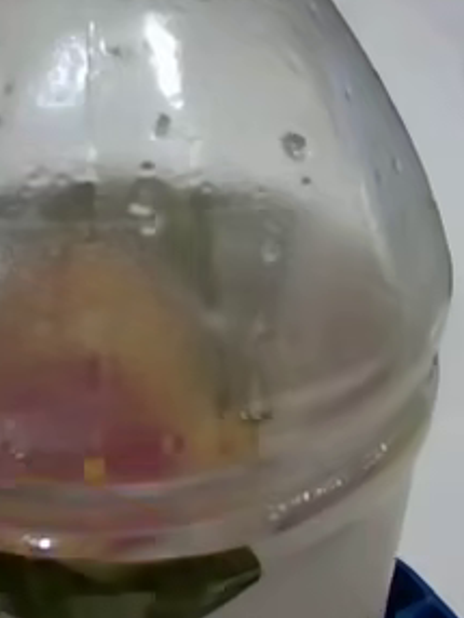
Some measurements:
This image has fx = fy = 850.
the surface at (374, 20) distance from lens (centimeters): 62.4
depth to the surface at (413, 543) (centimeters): 25.5
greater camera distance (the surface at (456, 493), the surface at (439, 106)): surface at (439, 106)
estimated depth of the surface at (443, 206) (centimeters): 42.6
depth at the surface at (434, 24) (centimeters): 63.5
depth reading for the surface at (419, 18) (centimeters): 64.3
